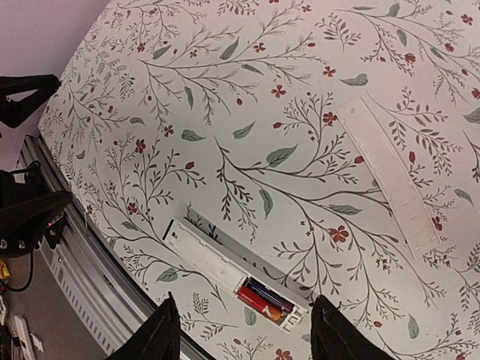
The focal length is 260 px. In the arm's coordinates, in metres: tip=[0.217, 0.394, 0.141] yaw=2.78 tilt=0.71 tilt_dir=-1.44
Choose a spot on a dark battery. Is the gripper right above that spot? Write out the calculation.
Dark battery: at (253, 285)
Going straight down, the gripper lands at: (299, 260)
Offset right in the picture ≈ -0.035 m
Offset up in the picture ≈ -0.018 m
Picture right, in the arm's axes = (cos(yaw), sin(yaw)) = (cos(2.78), sin(2.78)) = (-0.935, 0.354)
Picture up, in the arm's axes = (-sin(yaw), cos(yaw)) = (-0.354, -0.935)
Move = offset right × picture right + offset up × picture up = -0.035 × (-0.935, 0.354) + (-0.018) × (-0.354, -0.935) = (0.039, 0.004) m
New position = tip + move = (0.217, 0.394) + (0.039, 0.004) = (0.256, 0.398) m
Distance to move = √(0.039² + 0.004²) = 0.039 m
Lined up (within 0.02 m)? 0.039 ≥ 0.02, so no
